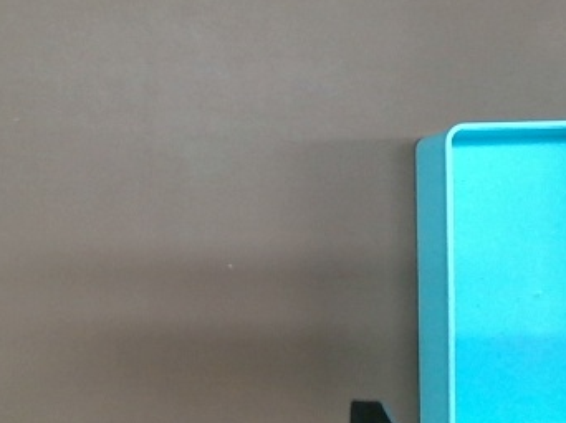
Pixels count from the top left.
(1) Does the empty bin located at (432, 278) lie closer than 90 cm to the tips of the claw? Return a boolean.
Solution: True
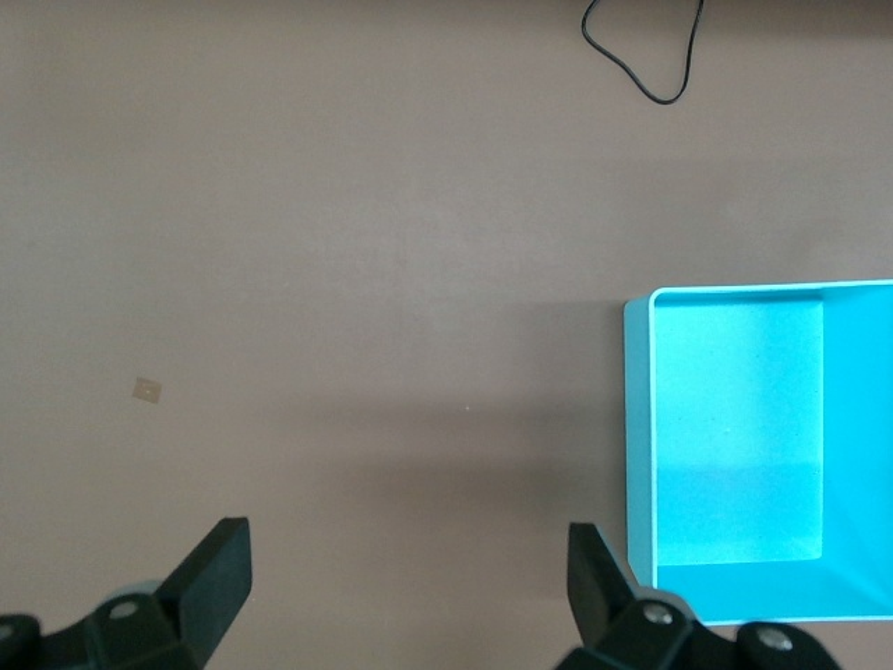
(2) Does the bin located at (638, 433) lie closer than 30 cm to the tips of the claw? Return a boolean.
Solution: False
